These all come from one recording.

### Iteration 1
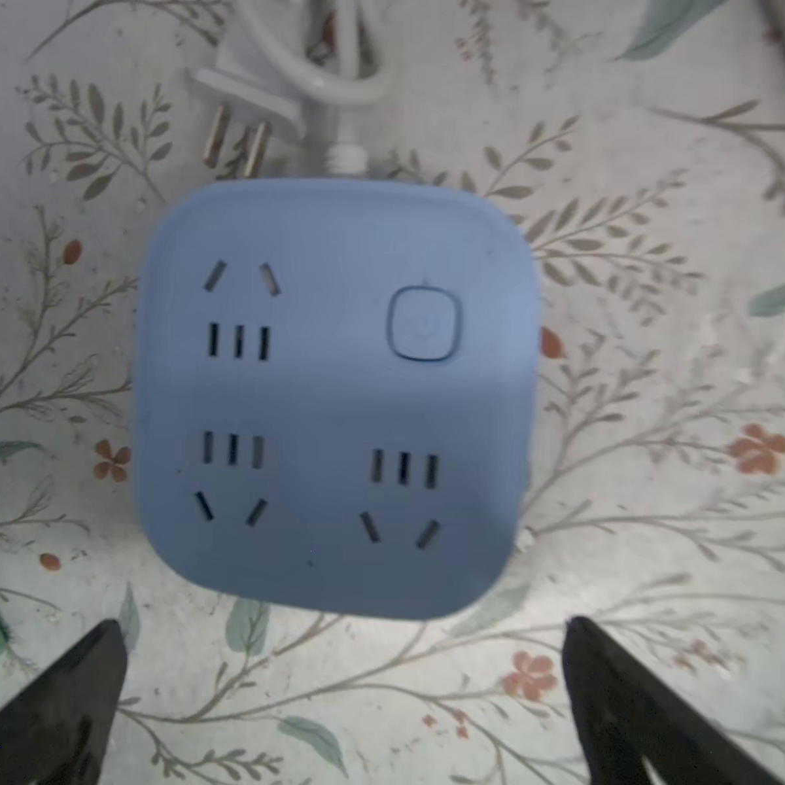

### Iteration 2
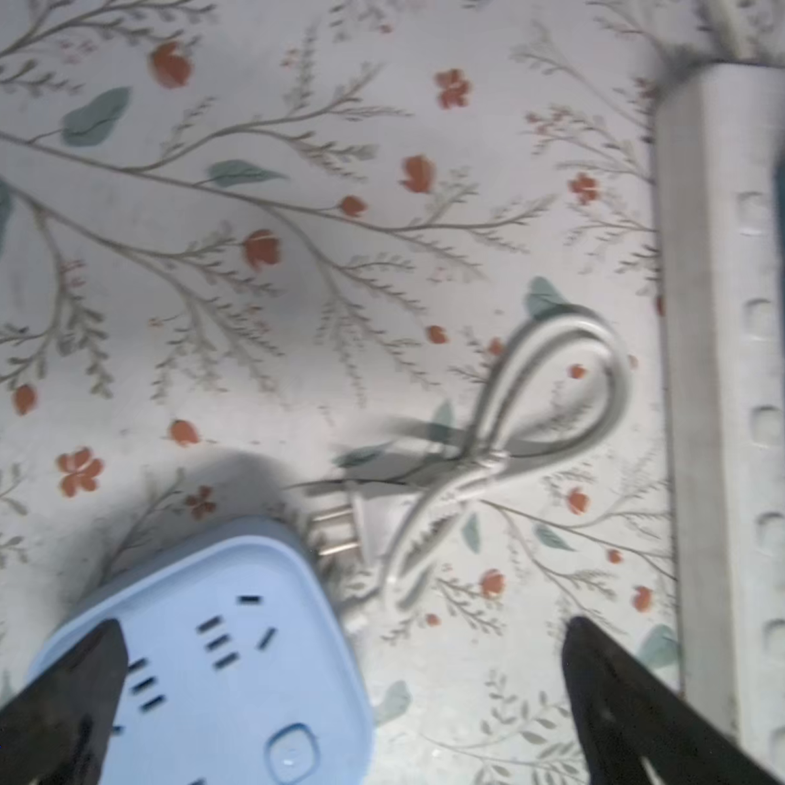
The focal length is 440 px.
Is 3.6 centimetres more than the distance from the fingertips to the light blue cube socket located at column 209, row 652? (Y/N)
N
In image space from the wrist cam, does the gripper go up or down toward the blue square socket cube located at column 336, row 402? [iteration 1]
Up
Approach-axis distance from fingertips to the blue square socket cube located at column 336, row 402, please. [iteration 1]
About 3.3 centimetres
